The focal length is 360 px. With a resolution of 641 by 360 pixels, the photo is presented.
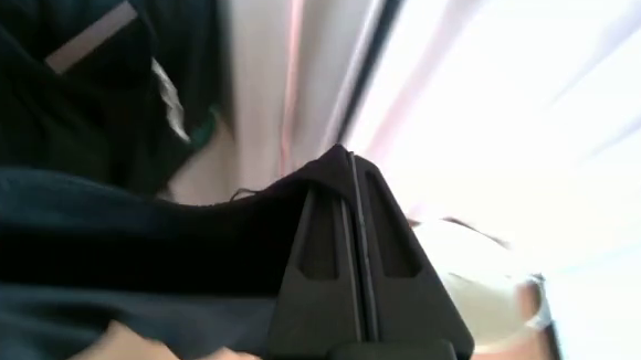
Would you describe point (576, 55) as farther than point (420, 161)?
No

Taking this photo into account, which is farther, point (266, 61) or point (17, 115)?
point (266, 61)

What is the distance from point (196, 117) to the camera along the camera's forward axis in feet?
2.171

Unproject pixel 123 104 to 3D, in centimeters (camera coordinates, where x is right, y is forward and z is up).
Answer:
(-23.6, 42.5, 9.0)

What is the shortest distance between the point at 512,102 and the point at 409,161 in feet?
0.811

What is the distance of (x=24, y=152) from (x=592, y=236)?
1.337 metres

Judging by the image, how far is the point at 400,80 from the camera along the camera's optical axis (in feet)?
2.329

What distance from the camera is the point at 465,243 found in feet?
4.024

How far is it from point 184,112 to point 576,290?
1395mm

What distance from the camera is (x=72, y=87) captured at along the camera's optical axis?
14.08 inches

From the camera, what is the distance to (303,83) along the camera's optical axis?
2.365 ft

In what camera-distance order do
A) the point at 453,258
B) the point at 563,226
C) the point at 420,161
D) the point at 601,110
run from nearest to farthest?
the point at 601,110 < the point at 420,161 < the point at 563,226 < the point at 453,258

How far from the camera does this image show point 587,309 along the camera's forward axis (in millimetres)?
1198

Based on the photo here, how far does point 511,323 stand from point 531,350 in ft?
1.480

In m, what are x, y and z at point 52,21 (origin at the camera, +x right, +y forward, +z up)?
(-0.273, 0.360, 0.162)

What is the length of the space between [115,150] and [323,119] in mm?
390

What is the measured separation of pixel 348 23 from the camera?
542 mm

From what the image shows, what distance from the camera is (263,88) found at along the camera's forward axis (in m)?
0.694

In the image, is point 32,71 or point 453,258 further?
point 453,258

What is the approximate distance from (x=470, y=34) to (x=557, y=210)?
2.129 feet

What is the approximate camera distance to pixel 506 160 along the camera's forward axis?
2.679 feet

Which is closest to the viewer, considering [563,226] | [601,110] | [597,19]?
[597,19]

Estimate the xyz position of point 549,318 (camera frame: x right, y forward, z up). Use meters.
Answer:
(0.861, 1.342, -0.521)
